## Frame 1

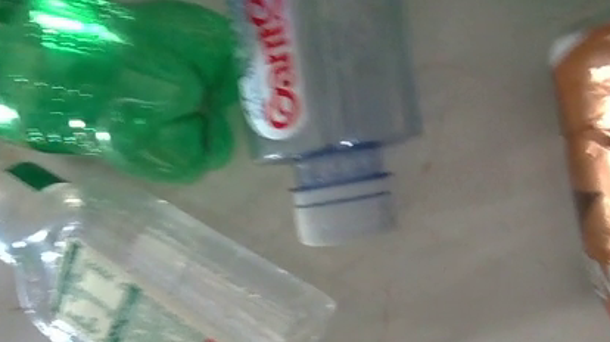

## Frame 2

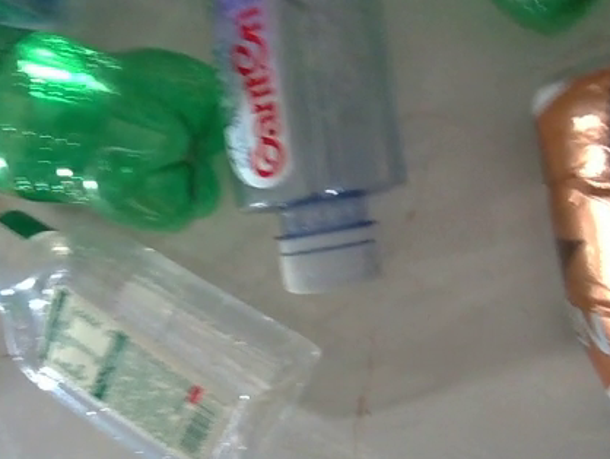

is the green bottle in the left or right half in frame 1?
left
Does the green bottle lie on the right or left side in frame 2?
left
